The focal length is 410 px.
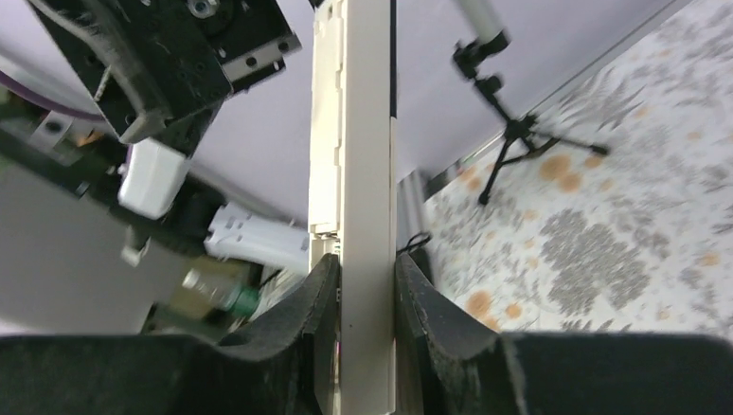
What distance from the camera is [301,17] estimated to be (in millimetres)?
649

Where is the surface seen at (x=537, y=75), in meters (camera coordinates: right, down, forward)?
(0.299, -0.231, 0.714)

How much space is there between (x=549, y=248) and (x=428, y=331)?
1.607 ft

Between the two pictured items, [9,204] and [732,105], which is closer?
[732,105]

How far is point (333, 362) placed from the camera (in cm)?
12.4

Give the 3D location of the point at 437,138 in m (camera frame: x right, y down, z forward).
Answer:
(0.138, -0.134, 0.803)

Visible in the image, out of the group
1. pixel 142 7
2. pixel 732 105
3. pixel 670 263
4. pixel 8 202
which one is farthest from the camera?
pixel 8 202

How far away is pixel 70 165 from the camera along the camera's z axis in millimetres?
719

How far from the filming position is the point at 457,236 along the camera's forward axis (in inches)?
25.82

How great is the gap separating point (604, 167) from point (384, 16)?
0.474 meters

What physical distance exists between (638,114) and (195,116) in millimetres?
522

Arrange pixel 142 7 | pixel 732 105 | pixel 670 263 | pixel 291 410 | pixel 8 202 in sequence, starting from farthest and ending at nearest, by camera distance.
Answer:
pixel 8 202 → pixel 732 105 → pixel 670 263 → pixel 142 7 → pixel 291 410

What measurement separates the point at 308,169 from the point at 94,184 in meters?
0.387

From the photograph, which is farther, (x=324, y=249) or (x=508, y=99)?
(x=508, y=99)

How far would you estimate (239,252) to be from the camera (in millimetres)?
548

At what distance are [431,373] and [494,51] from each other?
19.95 inches

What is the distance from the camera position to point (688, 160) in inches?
17.26

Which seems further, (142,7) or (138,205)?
(138,205)

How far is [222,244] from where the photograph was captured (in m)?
0.541

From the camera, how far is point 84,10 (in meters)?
0.172

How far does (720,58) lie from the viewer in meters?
0.474

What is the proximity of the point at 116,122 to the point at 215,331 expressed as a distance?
235.1cm

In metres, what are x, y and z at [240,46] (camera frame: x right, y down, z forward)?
(-0.069, -0.087, 0.223)
